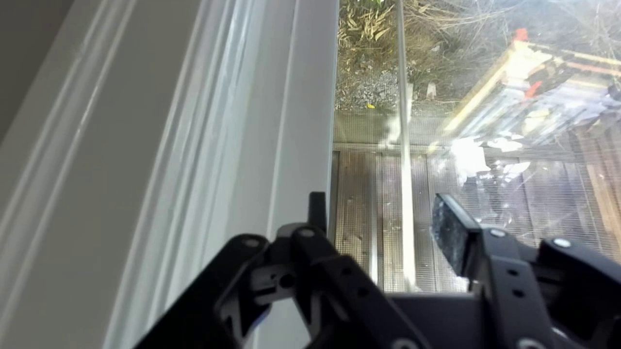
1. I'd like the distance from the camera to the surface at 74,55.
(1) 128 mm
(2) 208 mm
(2) 208 mm
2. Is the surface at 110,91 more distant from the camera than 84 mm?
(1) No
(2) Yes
(2) Yes
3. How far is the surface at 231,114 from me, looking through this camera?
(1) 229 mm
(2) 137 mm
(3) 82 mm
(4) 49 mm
(1) 229 mm
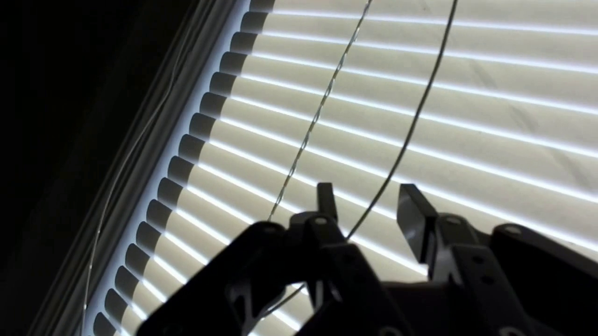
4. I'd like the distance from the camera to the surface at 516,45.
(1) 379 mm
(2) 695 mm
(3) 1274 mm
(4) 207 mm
(4) 207 mm
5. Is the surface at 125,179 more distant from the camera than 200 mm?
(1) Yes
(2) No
(1) Yes
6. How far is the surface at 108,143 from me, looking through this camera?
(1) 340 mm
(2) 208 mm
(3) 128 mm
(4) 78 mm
(1) 340 mm
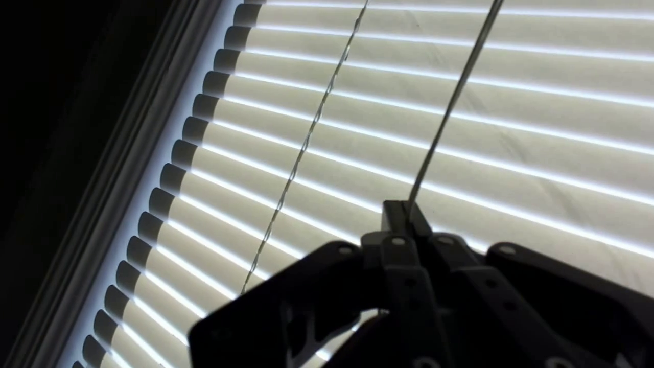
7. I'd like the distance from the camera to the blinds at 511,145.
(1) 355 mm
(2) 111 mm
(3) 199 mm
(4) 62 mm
(3) 199 mm
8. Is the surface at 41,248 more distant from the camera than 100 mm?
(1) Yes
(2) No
(1) Yes
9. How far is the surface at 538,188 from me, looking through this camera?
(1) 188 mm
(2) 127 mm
(1) 188 mm
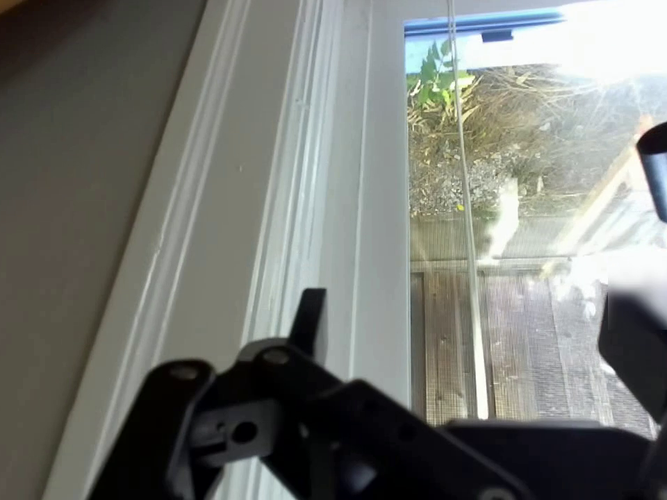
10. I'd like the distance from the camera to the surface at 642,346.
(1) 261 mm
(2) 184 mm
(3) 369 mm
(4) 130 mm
(4) 130 mm
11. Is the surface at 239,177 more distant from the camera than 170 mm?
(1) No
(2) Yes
(2) Yes
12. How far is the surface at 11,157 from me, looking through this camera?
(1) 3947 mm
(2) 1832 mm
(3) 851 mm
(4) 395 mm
(4) 395 mm
